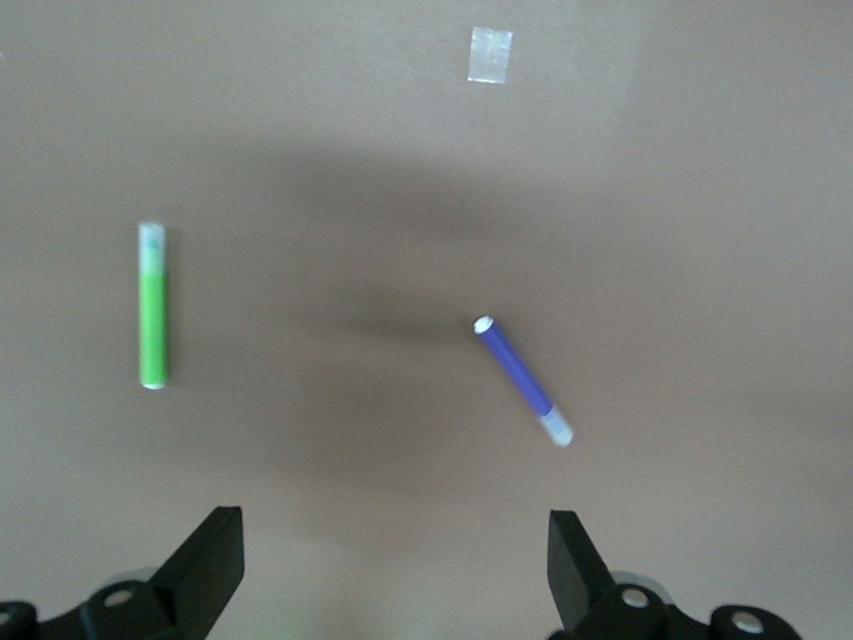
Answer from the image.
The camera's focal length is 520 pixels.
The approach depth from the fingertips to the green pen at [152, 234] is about 21 centimeters.
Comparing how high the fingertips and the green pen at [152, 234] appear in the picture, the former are lower.
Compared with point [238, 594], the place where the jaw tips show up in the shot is higher.
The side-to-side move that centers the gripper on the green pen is 19 centimeters left.
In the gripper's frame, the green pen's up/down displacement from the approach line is 11 centimeters up.
